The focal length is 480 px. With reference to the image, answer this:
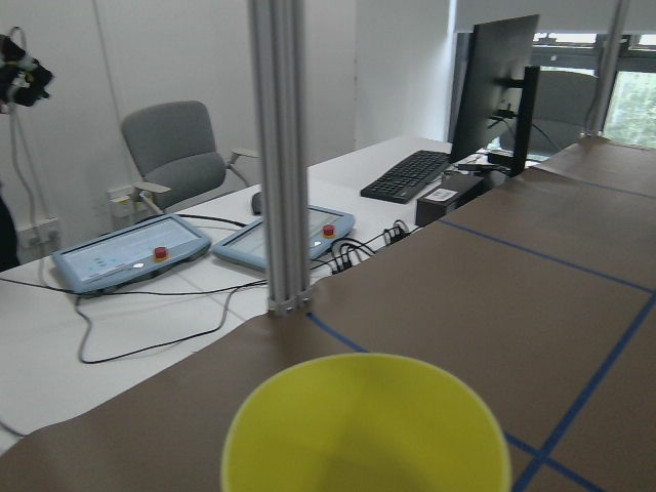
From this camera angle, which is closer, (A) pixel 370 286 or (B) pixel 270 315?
(B) pixel 270 315

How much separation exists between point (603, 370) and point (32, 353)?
2.622 ft

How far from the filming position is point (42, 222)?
1668mm

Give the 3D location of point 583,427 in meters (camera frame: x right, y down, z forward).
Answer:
(0.272, 0.192, 0.505)

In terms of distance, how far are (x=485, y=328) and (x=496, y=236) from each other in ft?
0.975

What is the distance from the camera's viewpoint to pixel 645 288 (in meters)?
0.731

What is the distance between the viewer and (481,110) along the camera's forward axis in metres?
1.182

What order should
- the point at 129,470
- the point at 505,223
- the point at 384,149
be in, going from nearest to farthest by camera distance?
the point at 129,470 → the point at 505,223 → the point at 384,149

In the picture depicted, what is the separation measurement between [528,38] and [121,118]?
1374mm

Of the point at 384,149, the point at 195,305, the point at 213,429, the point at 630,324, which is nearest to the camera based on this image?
the point at 213,429

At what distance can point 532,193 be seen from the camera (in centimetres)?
107.8

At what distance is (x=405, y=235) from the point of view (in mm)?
1000

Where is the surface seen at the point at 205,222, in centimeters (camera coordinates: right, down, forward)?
(-28.5, -5.8, 110.5)

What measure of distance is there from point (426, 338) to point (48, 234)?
154.5cm

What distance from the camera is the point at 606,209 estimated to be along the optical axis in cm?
98.7

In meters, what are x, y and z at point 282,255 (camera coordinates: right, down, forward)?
(-0.064, 0.011, 0.665)

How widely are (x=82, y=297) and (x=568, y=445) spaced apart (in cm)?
77.9

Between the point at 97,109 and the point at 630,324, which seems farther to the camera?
the point at 97,109

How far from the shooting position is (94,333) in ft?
2.487

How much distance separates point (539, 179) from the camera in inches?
45.37

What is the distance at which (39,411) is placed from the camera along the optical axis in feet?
2.013

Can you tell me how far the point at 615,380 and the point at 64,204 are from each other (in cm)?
173.9

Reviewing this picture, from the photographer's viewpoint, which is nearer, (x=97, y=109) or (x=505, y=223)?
(x=505, y=223)
